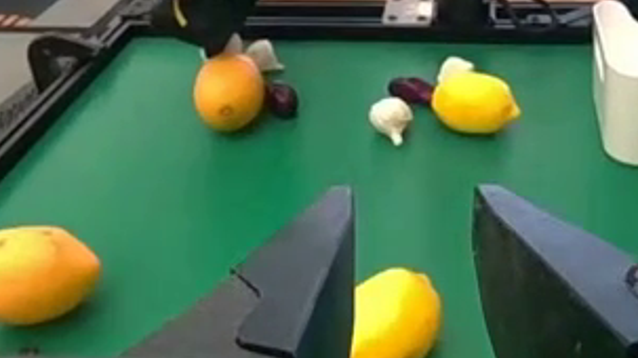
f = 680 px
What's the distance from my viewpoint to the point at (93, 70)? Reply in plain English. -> 68.3 centimetres from the camera.
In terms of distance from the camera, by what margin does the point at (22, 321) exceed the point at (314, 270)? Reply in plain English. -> The point at (22, 321) sits 33.7 centimetres further back.
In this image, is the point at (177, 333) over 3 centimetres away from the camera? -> Yes.
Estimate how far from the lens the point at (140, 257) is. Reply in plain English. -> 47.3 centimetres from the camera.
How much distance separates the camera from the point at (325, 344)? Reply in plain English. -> Somewhere near 7.3 centimetres.
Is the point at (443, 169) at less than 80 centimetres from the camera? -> Yes.
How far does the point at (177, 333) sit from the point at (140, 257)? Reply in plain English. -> 42.4 centimetres
